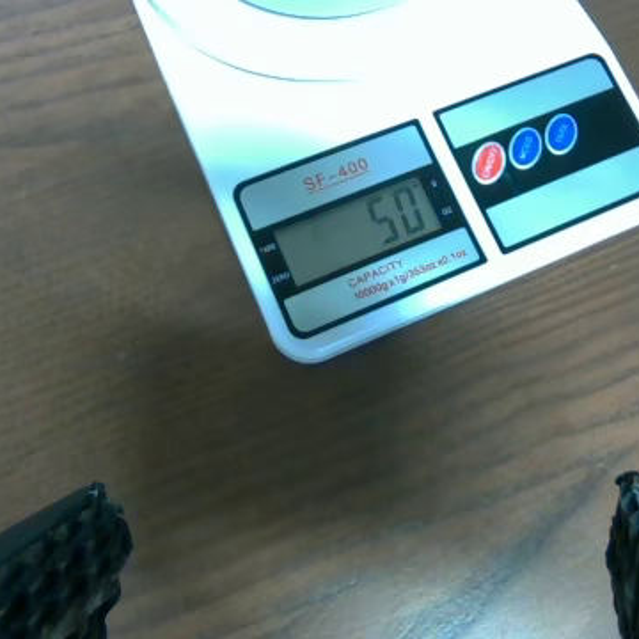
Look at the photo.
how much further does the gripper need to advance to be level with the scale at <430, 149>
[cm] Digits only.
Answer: 13.1
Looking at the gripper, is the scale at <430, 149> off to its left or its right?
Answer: right
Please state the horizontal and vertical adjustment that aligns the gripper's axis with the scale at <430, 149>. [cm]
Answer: right: 2.1 and up: 3.8
